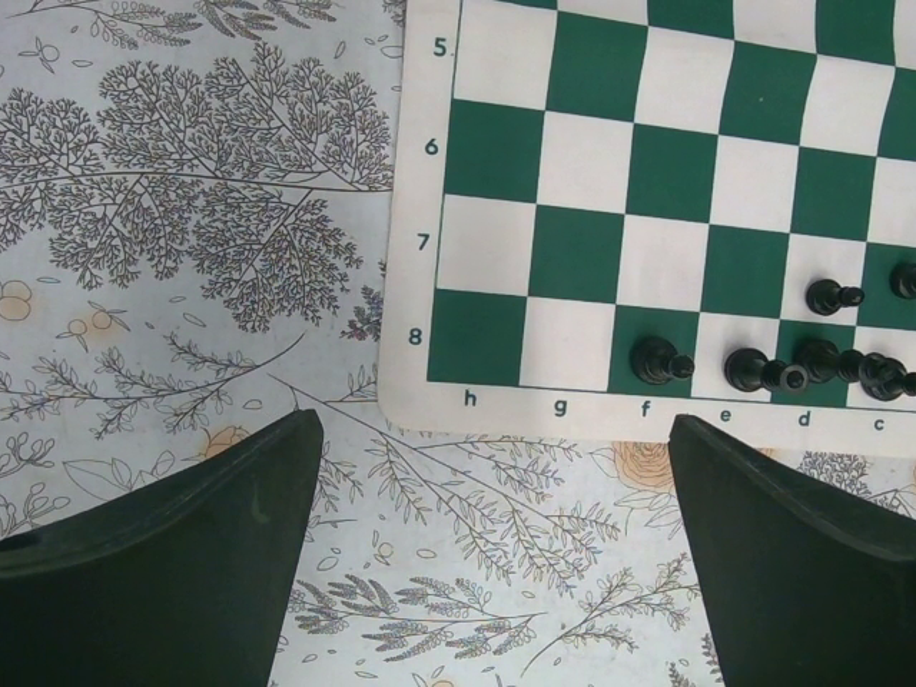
The approach depth from the fingertips to the cloth at (x=156, y=215) is about 10.4 centimetres.
To center on the cloth at (x=156, y=215), the arm must translate left.
